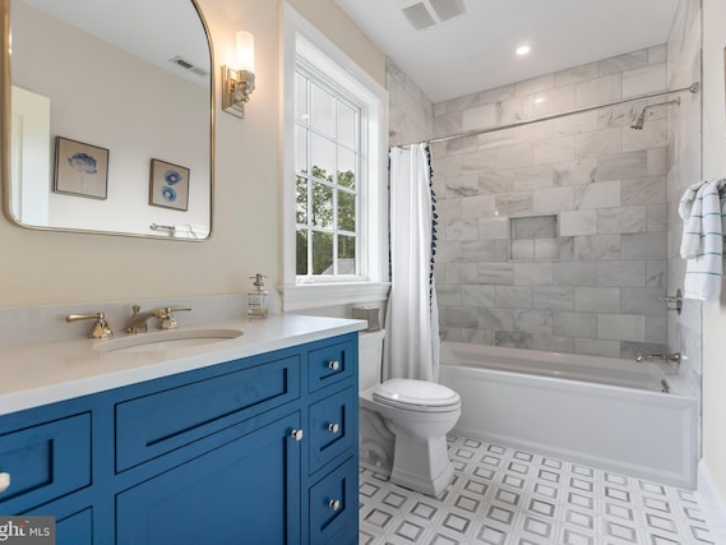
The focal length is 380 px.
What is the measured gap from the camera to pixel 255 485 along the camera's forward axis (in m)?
1.01

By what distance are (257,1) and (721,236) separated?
212 centimetres

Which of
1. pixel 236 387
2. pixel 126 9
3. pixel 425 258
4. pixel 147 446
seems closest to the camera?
pixel 147 446

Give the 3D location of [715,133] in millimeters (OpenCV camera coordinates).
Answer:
(1581, -624, 1640)

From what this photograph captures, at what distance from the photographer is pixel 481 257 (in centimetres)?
325

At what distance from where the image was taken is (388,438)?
2.05 metres

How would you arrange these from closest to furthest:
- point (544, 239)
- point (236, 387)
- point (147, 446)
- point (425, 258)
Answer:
point (147, 446), point (236, 387), point (425, 258), point (544, 239)

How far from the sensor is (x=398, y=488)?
1.90 metres

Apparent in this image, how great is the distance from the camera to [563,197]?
290cm

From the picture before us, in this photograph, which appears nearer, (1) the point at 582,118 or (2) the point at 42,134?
(2) the point at 42,134

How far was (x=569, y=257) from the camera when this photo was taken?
2.88 meters

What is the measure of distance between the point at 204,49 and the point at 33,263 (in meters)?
0.98

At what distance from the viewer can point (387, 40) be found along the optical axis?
250 cm

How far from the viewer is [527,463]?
2.10 metres

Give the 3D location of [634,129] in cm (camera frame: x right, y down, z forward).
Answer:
(193, -101, 261)

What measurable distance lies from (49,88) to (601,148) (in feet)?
10.4

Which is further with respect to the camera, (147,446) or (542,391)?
(542,391)

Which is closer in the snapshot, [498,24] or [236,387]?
[236,387]

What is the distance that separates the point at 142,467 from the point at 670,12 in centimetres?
338

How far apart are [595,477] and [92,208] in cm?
252

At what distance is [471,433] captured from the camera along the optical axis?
2413mm

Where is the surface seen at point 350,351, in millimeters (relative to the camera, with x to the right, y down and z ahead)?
(-44, 289, 1381)

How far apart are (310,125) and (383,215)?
0.75m
